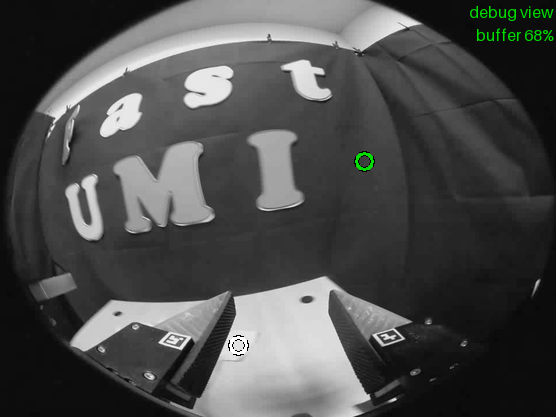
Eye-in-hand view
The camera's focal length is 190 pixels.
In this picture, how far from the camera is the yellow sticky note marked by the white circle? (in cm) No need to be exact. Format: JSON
{"result_cm": 35}

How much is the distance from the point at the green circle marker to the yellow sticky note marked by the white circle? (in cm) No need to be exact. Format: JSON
{"result_cm": 78}

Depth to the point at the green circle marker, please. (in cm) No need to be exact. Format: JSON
{"result_cm": 62}

